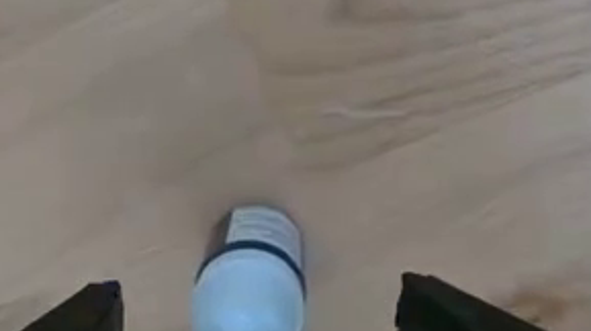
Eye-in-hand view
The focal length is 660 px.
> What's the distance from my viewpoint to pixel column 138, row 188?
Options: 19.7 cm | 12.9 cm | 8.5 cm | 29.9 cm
12.9 cm
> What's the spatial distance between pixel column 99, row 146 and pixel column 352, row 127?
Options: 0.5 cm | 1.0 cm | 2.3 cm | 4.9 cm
4.9 cm
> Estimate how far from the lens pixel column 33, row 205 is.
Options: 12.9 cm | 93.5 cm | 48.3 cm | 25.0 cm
12.9 cm
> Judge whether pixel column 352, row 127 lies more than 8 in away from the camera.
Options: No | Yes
No
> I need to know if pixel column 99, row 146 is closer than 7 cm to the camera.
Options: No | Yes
No
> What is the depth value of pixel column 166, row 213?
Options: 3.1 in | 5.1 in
5.1 in
